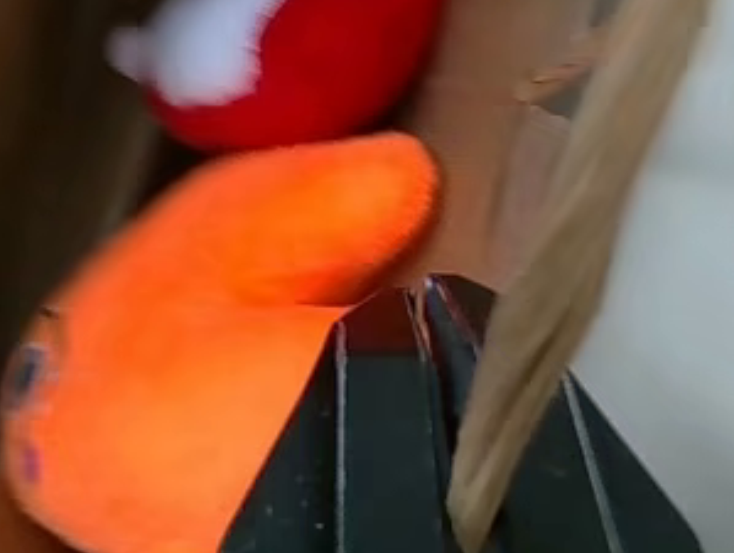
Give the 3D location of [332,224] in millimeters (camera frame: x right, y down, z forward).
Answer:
(-6, -9, 163)

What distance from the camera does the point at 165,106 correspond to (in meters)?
0.190

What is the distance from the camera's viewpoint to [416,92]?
0.622 ft

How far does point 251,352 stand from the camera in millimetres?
146

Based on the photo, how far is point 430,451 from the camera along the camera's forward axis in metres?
0.065

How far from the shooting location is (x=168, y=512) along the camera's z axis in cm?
14.4

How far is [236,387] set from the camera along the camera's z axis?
144 mm

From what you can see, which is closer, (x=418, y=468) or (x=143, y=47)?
(x=418, y=468)

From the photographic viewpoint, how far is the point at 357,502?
0.062m

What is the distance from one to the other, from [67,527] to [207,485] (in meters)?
0.031

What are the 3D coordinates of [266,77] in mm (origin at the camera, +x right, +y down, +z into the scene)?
(-19, -37, 181)

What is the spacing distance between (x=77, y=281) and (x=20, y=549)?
48 mm

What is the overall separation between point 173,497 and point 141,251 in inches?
1.97

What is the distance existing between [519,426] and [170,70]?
0.138m

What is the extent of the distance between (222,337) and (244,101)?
5.2cm

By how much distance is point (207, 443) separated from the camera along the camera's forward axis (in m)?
0.143

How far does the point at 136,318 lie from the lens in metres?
0.166

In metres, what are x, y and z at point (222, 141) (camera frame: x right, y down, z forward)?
(-0.028, -0.026, 0.188)

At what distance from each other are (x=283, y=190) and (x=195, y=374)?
3.7 centimetres
